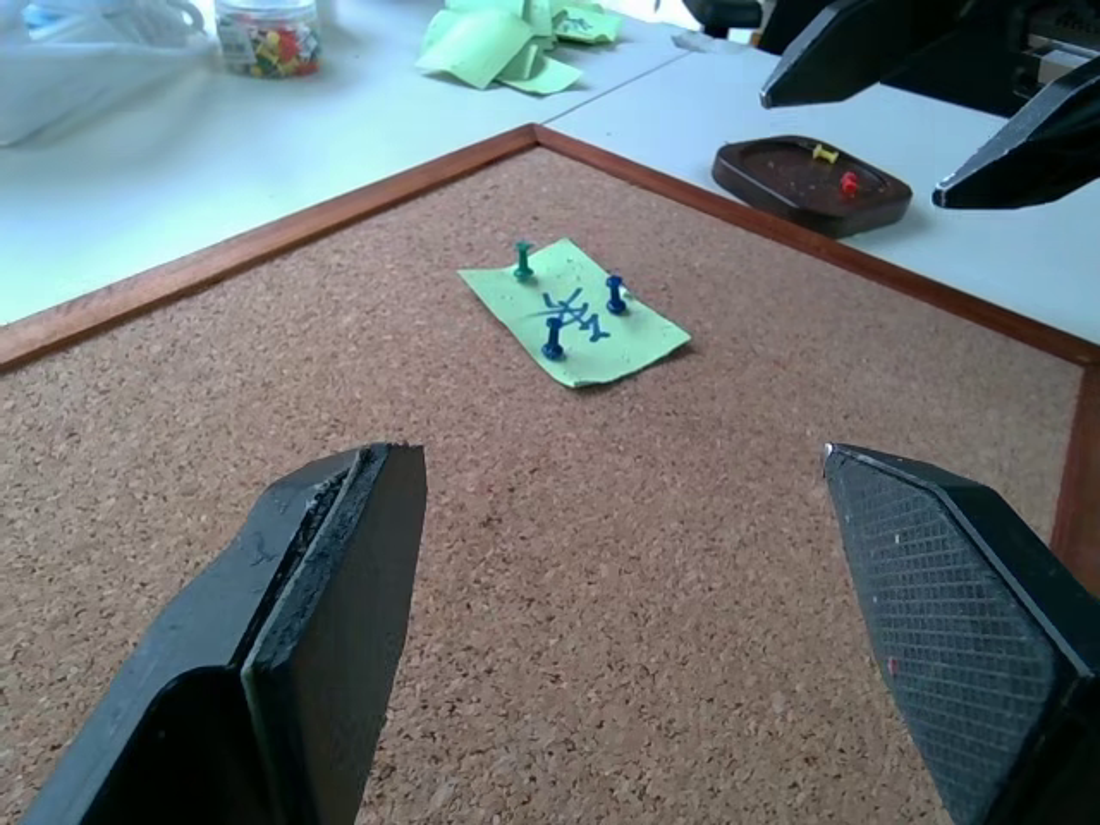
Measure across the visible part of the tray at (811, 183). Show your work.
Actual span ≈ 10.1 cm
Edges: (720, 147), (899, 218)
Apparent span = √((899 - 720)² + (218 - 147)²) = 193 px
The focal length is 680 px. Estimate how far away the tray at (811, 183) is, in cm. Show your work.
Depth = focal length × actual span / apparent span = 680 × 10.1 / 193 = 35.6 cm
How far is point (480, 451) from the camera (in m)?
0.190
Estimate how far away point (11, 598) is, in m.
0.143
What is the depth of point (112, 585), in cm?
14.7
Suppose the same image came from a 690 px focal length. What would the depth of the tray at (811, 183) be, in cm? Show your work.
Depth = focal length × actual span / apparent span = 690 × 10.1 / 193 = 36.1 cm
